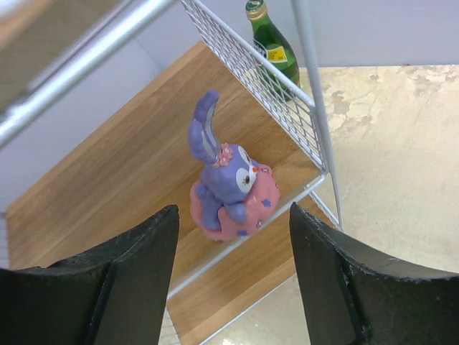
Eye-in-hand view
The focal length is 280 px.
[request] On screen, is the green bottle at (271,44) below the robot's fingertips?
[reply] no
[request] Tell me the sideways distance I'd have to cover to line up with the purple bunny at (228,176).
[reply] left by 0.2 centimeters
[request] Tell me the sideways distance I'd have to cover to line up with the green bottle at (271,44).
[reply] right by 5.5 centimeters
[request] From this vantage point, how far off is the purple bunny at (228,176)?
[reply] 14.9 centimeters
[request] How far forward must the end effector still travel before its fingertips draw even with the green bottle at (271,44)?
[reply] 33.7 centimeters
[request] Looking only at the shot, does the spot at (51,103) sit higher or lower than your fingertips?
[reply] higher
